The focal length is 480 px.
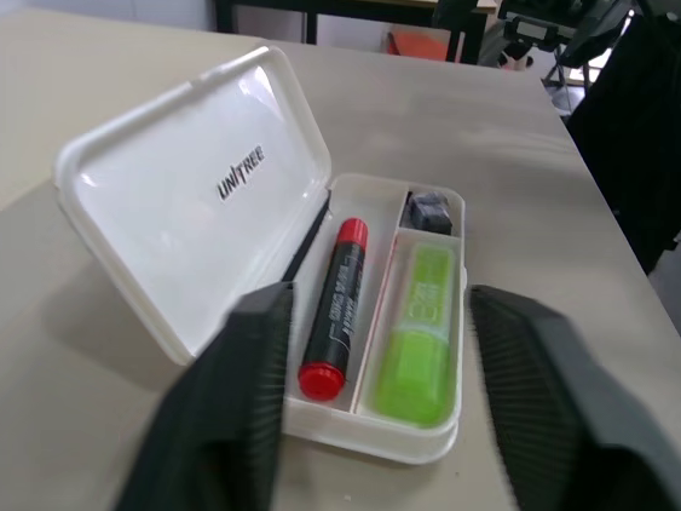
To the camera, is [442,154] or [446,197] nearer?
[446,197]

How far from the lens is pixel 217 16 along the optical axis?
1.18m

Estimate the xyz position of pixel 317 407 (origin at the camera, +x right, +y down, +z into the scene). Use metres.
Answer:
(-0.008, 0.051, 0.159)

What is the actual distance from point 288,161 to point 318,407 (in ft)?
0.53

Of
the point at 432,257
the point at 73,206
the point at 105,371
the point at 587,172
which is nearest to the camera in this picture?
the point at 73,206

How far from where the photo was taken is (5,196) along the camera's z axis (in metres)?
0.30

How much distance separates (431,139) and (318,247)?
213mm

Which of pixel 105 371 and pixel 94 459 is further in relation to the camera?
pixel 105 371

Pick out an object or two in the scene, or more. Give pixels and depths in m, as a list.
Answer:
- light green highlighter (419,337): 0.195 m
- pencil case (192,183): 0.197 m
- red marker (333,305): 0.206 m

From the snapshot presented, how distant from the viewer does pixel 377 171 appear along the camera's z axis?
0.37 metres

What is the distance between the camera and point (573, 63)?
284 mm

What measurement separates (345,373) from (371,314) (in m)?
0.05

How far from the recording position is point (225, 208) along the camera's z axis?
21.3cm

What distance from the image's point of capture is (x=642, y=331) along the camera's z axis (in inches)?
9.36

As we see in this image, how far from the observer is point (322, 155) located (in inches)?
12.31

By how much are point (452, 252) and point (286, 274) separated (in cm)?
9.3

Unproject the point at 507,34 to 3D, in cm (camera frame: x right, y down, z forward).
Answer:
(10.8, -14.3, 30.9)

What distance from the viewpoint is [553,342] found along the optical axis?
0.07 metres
